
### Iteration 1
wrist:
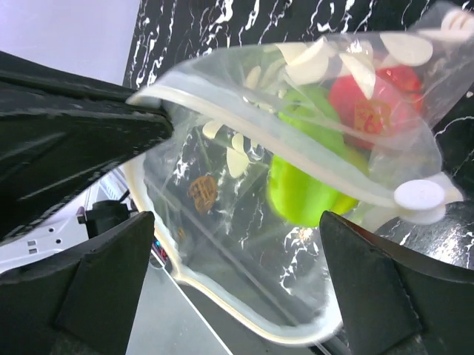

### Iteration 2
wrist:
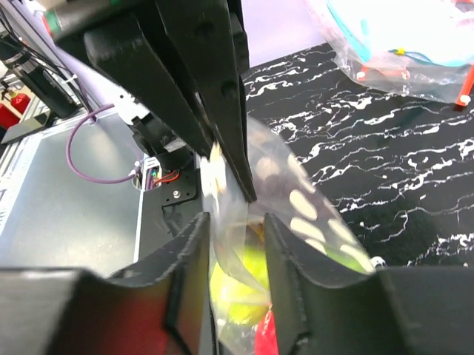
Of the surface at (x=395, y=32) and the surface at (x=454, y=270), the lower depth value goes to the surface at (x=454, y=270).
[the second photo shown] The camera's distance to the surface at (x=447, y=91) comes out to 50 centimetres.
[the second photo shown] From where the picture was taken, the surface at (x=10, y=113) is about 135 centimetres away.
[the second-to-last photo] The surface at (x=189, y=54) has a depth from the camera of 47 centimetres.
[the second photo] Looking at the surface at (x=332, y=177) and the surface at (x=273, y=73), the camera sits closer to the surface at (x=332, y=177).
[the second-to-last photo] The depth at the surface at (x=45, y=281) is 7 centimetres.
